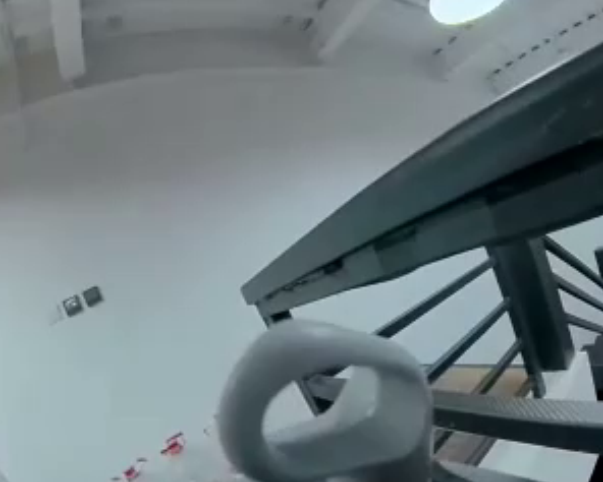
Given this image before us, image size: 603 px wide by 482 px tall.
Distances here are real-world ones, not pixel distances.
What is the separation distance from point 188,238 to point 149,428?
3.552 feet

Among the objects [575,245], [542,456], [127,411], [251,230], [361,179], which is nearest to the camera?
[542,456]

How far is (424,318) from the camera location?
2336 mm

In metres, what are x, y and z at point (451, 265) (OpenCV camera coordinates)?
(1.420, 0.200, 2.717)

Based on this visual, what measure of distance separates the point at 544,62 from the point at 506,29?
5.230ft

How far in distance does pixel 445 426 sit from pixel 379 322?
2.061 meters

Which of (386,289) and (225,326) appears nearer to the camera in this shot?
(225,326)

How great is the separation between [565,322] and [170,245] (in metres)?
2.121

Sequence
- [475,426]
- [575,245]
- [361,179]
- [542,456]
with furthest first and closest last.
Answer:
1. [575,245]
2. [361,179]
3. [542,456]
4. [475,426]

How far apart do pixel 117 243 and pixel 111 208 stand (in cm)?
20.3

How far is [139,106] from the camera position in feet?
6.414

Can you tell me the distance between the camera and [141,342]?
1.632 m

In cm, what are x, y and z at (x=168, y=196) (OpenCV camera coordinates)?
(-79.7, -27.8, 190.3)

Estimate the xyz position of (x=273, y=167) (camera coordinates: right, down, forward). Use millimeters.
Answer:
(-196, -507, 2224)

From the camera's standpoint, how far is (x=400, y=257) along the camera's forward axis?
0.813ft

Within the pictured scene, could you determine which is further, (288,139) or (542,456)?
(288,139)

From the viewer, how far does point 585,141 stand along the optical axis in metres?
0.103

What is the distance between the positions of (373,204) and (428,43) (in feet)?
13.232

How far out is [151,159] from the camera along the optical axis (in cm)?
191.4

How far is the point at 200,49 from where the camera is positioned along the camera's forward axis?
2.220 meters

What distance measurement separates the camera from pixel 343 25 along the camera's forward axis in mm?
2276

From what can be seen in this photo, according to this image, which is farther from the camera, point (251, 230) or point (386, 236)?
point (251, 230)

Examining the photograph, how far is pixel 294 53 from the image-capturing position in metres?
2.560
